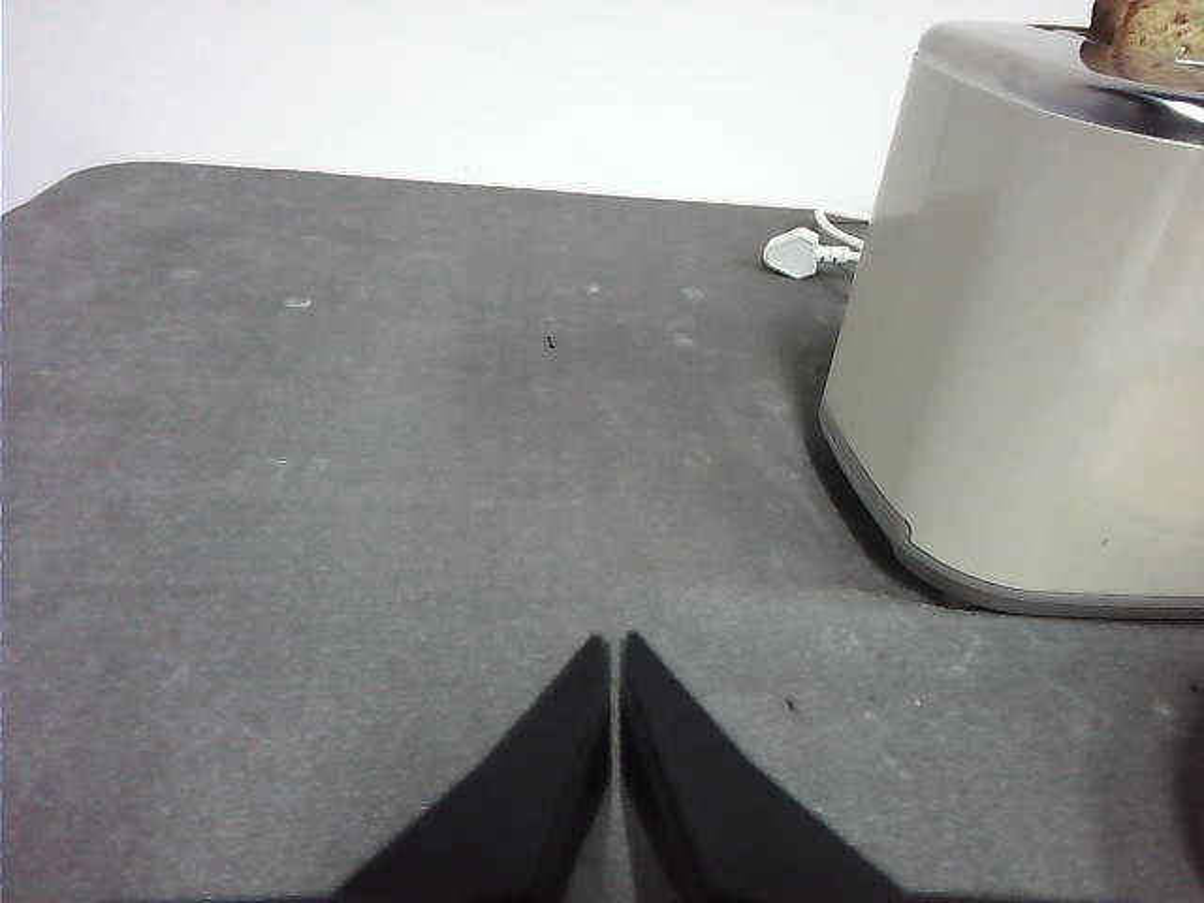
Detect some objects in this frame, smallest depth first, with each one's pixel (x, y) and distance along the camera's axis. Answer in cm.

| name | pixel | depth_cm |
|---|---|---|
| cream metal toaster | [1014, 390] | 26.8 |
| white power plug | [798, 253] | 59.5 |

